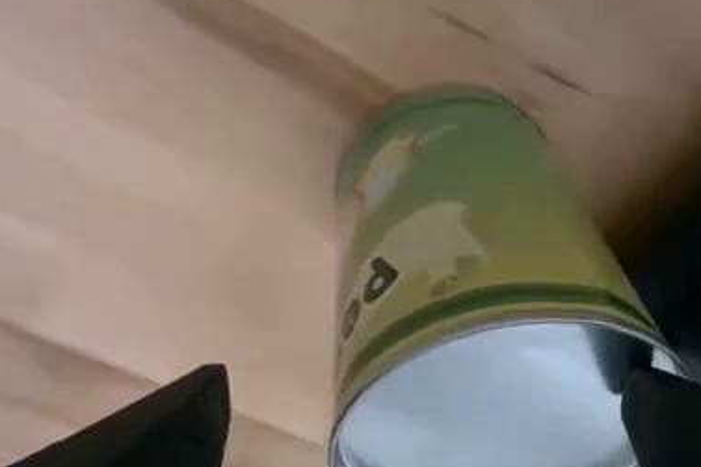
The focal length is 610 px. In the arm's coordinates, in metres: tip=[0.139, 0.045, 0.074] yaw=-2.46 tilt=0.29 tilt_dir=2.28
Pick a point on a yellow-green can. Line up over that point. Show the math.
Yellow-green can: pixel (467, 298)
Going straight down, the gripper lands at: (438, 385)
Offset right in the image ≈ 0.003 m
Offset up in the image ≈ 0.021 m
Image right, in the arm's axes = (cos(yaw), sin(yaw)) = (cos(-2.46), sin(-2.46)) = (-0.777, -0.630)
Image up, in the arm's axes = (-sin(yaw), cos(yaw)) = (0.630, -0.777)
Move = offset right * image right + offset up * image up = 0.003 * (-0.777, -0.630) + 0.021 * (0.630, -0.777) = (0.011, -0.018) m
Target = tip + move = (0.139, 0.045) + (0.011, -0.018) = (0.150, 0.027) m
Length of the move = sqrt(0.011^2 + (-0.018)^2) = 0.021 m
Lined up before the move (within 0.02 m)? 0.021 >= 0.02, so no
